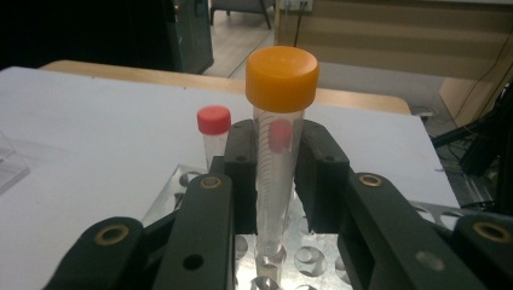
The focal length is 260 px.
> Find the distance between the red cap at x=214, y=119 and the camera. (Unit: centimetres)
15.8
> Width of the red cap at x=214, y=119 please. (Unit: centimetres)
2.0
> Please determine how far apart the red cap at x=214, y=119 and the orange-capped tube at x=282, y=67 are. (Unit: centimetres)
9.9
